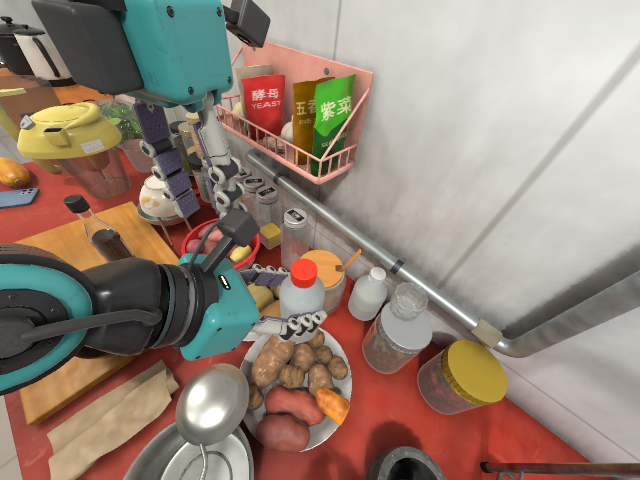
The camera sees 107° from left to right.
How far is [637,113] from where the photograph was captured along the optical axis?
0.647 ft

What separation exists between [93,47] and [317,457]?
507 mm

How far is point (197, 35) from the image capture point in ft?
0.433

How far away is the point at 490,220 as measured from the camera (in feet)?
1.032

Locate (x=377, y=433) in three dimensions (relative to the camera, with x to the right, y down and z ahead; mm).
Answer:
(95, 320, 391)

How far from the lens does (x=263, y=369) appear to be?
39.5 centimetres

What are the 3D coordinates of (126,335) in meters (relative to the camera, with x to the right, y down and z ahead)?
(-0.119, 0.059, 0.146)

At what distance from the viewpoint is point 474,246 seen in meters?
0.347

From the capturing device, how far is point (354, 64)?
1.093 feet

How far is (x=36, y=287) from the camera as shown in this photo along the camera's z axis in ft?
0.365

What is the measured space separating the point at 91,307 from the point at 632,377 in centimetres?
55.7

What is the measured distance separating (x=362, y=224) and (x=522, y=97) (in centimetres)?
29.2

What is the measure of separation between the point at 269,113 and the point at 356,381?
1.709 feet

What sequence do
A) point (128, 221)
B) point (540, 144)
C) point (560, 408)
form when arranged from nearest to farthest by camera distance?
point (540, 144)
point (560, 408)
point (128, 221)

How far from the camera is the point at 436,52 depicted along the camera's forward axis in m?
0.266

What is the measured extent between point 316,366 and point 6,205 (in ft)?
3.076

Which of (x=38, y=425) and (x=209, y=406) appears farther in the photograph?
(x=38, y=425)

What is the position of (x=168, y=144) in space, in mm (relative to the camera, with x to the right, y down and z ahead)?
(-139, -87, 216)

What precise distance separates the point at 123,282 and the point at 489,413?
0.584 m

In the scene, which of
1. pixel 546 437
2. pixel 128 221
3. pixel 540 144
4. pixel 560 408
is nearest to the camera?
pixel 540 144

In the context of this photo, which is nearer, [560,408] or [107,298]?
[107,298]

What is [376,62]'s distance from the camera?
31.3 centimetres

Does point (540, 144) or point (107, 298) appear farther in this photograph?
point (540, 144)
